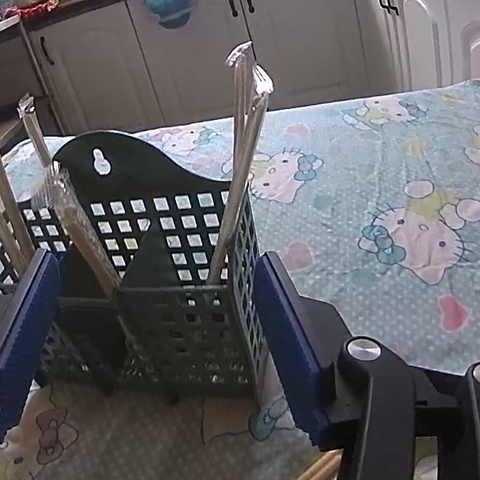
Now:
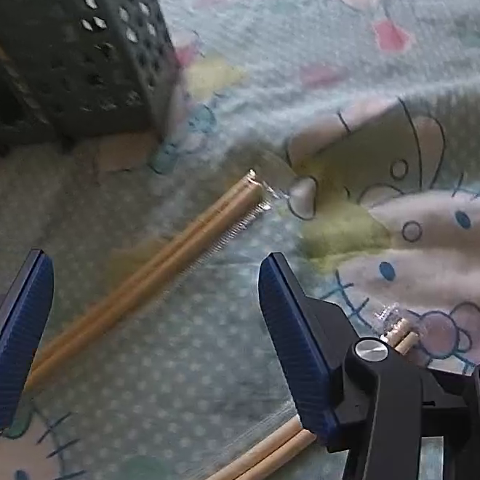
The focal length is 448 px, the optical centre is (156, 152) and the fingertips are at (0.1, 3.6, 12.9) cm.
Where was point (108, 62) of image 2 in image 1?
[221, 341]
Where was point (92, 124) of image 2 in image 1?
[198, 388]
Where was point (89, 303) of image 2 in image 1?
out of view
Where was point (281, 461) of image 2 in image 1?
out of view
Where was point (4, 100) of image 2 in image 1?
[113, 348]
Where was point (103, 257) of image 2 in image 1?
out of view
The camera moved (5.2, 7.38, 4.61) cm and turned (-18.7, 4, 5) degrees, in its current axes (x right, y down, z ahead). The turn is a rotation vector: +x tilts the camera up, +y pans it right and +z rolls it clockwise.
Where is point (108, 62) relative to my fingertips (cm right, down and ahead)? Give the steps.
Match in image 1: (221, 341)
Lens distortion: too large to triangulate
Depth ≈ 20.7 cm
Right of the camera = (x - centre x) * depth / focal length = (108 - 156) * 20.7 / 448 = -2.2 cm
Down from the camera = (y - centre y) * depth / focal length = (62 - 152) * 20.7 / 448 = -4.2 cm
From the fingertips = (right, down, depth) - fingertips = (-2.2, -4.2, 20.7) - (0.1, 3.6, 12.9) = (-2.3, -7.8, 7.8) cm
If I closed now, would that point be between the fingertips? no
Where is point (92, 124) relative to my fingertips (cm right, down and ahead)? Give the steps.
Match in image 1: (198, 388)
Lens distortion: too large to triangulate
Depth ≈ 24.2 cm
Right of the camera = (x - centre x) * depth / focal length = (92 - 156) * 24.2 / 448 = -3.5 cm
Down from the camera = (y - centre y) * depth / focal length = (124 - 152) * 24.2 / 448 = -1.5 cm
From the fingertips = (right, down, depth) - fingertips = (-3.5, -1.5, 24.2) - (0.1, 3.6, 12.9) = (-3.6, -5.1, 11.3) cm
If I closed now, would that point be between the fingertips? no
